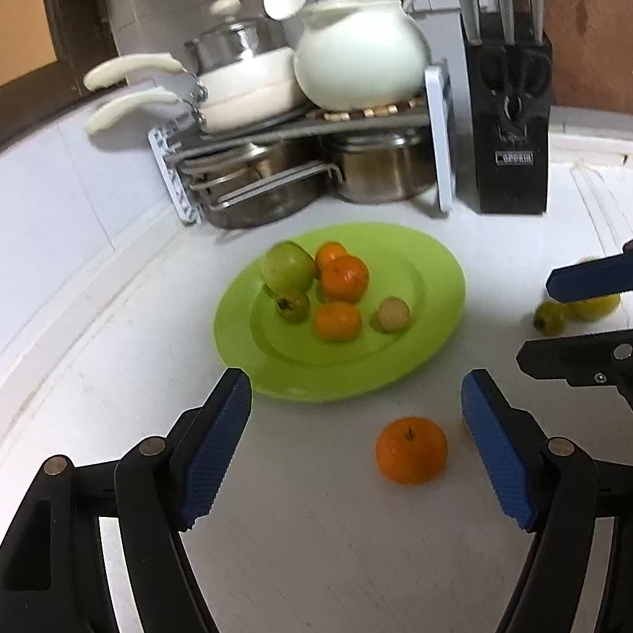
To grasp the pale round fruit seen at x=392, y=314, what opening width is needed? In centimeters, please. 2.9
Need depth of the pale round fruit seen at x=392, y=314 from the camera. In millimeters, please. 276
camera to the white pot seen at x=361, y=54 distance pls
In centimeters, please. 31.5
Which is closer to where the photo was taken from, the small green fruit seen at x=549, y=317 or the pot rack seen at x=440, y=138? small green fruit
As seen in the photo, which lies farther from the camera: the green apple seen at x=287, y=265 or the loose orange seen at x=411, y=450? green apple
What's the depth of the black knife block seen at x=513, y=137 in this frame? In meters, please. 0.349
